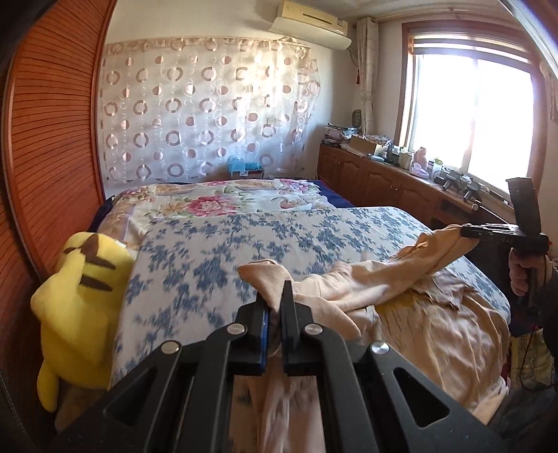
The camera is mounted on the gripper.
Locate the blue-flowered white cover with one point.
x=226, y=244
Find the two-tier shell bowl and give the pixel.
Not in frame.
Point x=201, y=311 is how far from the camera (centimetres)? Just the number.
23.3
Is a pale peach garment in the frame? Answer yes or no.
Yes.
